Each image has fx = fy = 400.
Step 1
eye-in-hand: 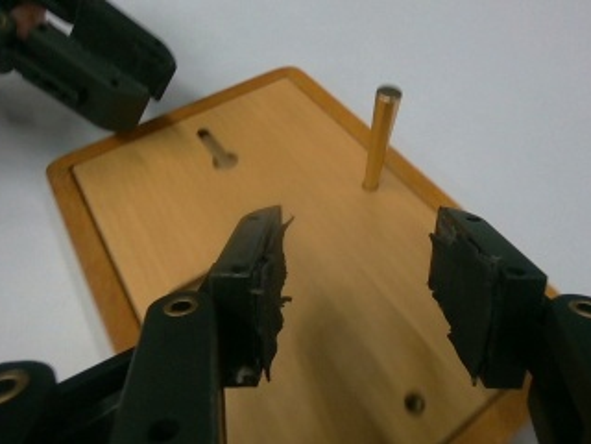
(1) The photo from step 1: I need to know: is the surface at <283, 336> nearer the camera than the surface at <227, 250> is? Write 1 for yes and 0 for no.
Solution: 0
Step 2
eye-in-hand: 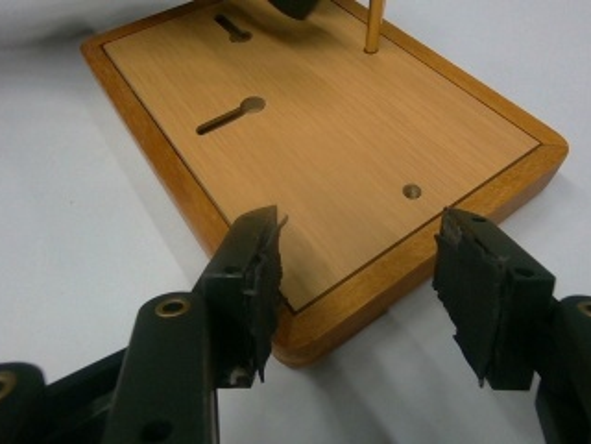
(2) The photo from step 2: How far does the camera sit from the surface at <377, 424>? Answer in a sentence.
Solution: The estimated depth of the surface at <377, 424> from the camera is 108mm.
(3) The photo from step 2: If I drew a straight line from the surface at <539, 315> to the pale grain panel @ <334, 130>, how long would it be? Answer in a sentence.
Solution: The 3D distance between the surface at <539, 315> and the pale grain panel @ <334, 130> comes to 95mm.
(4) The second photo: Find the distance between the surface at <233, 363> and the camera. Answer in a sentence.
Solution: The distance between the lens and the surface at <233, 363> is 76mm.
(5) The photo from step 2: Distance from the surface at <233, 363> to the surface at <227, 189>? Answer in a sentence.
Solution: In the real scene, the surface at <227, 189> and the surface at <233, 363> are separated by 65mm, point to point.
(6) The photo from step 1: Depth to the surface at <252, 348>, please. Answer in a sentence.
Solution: The distance from the camera to the surface at <252, 348> is 73mm.
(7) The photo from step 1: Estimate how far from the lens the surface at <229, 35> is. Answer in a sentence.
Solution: The camera's distance to the surface at <229, 35> comes out to 262mm.
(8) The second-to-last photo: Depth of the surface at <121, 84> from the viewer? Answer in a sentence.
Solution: The surface at <121, 84> appears at a camera distance of 150mm.
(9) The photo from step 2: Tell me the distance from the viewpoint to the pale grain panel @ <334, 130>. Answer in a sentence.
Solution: The pale grain panel @ <334, 130> appears at a camera distance of 143mm.
